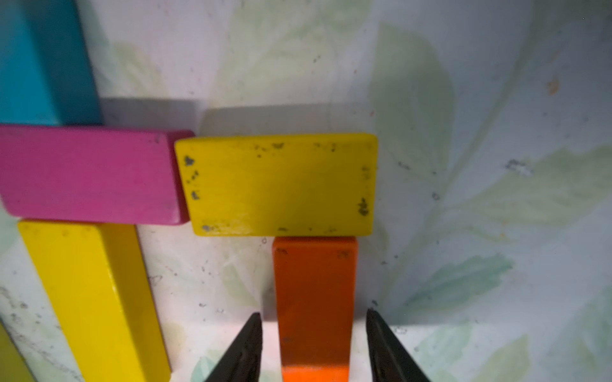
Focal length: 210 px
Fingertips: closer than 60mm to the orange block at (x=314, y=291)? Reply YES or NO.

YES.

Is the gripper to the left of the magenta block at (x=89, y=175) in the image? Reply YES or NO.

NO.

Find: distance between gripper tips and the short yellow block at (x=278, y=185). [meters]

0.062m.

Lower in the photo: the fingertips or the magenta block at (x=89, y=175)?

The fingertips.

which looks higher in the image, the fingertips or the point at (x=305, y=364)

The fingertips.

